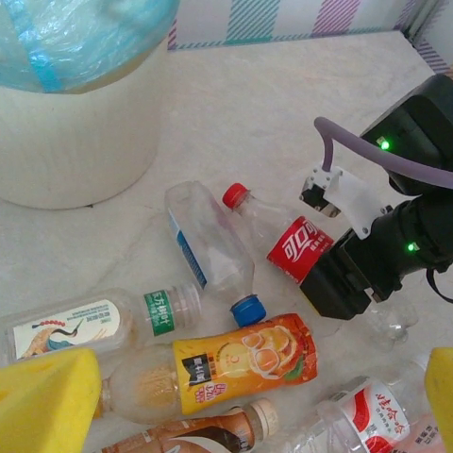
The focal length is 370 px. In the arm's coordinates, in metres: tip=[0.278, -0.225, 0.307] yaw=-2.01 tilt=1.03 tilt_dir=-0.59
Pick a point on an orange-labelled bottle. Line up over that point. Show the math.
Orange-labelled bottle: pixel (247, 359)
Where the gripper would land: (186, 428)
Offset right in the picture ≈ 0.045 m
Offset up in the picture ≈ 0.052 m
Picture right, in the arm's axes = (cos(yaw), sin(yaw)) = (cos(-2.01), sin(-2.01)) = (-0.425, -0.905)
Picture up, in the arm's axes = (-sin(yaw), cos(yaw)) = (0.905, -0.425)
Move = offset right × picture right + offset up × picture up = 0.045 × (-0.425, -0.905) + 0.052 × (0.905, -0.425) = (0.028, -0.063) m
Goal = tip + move = (0.278, -0.225) + (0.028, -0.063) = (0.306, -0.288) m
Distance to move = √(0.028² + (-0.063)²) = 0.069 m
Lined up already (within 0.02 m)? 0.069 ≥ 0.02, so no
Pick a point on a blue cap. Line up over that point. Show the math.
Blue cap: pixel (248, 311)
Where the gripper would land: (186, 428)
Offset right in the picture ≈ 0.050 m
Offset up in the picture ≈ 0.100 m
Picture right, in the arm's axes = (cos(yaw), sin(yaw)) = (cos(-2.01), sin(-2.01)) = (-0.425, -0.905)
Picture up, in the arm's axes = (-sin(yaw), cos(yaw)) = (0.905, -0.425)
Move = offset right × picture right + offset up × picture up = 0.050 × (-0.425, -0.905) + 0.100 × (0.905, -0.425) = (0.069, -0.088) m
Goal = tip + move = (0.278, -0.225) + (0.069, -0.088) = (0.347, -0.313) m
Distance to move = √(0.069² + (-0.088)²) = 0.112 m
Lined up already (within 0.02 m)? 0.112 ≥ 0.02, so no
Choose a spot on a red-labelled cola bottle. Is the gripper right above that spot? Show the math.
Red-labelled cola bottle: pixel (293, 247)
Where the gripper would land: (186, 428)
Offset right in the picture ≈ 0.089 m
Offset up in the picture ≈ 0.160 m
Picture right, in the arm's axes = (cos(yaw), sin(yaw)) = (cos(-2.01), sin(-2.01)) = (-0.425, -0.905)
Picture up, in the arm's axes = (-sin(yaw), cos(yaw)) = (0.905, -0.425)
Move = offset right × picture right + offset up × picture up = 0.089 × (-0.425, -0.905) + 0.160 × (0.905, -0.425) = (0.107, -0.149) m
Goal = tip + move = (0.278, -0.225) + (0.107, -0.149) = (0.385, -0.374) m
Distance to move = √(0.107² + (-0.149)²) = 0.183 m
Lined up (within 0.02 m)? 0.183 ≥ 0.02, so no
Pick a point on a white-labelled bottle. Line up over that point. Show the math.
White-labelled bottle: pixel (87, 326)
Where the gripper would land: (186, 428)
Offset right in the picture ≈ -0.088 m
Offset up in the picture ≈ 0.071 m
Picture right, in the arm's axes = (cos(yaw), sin(yaw)) = (cos(-2.01), sin(-2.01)) = (-0.425, -0.905)
Picture up, in the arm's axes = (-sin(yaw), cos(yaw)) = (0.905, -0.425)
Move = offset right × picture right + offset up × picture up = -0.088 × (-0.425, -0.905) + 0.071 × (0.905, -0.425) = (0.102, 0.049) m
Goal = tip + move = (0.278, -0.225) + (0.102, 0.049) = (0.380, -0.176) m
Distance to move = √(0.102² + 0.049²) = 0.113 m
Lined up already (within 0.02 m)? 0.113 ≥ 0.02, so no
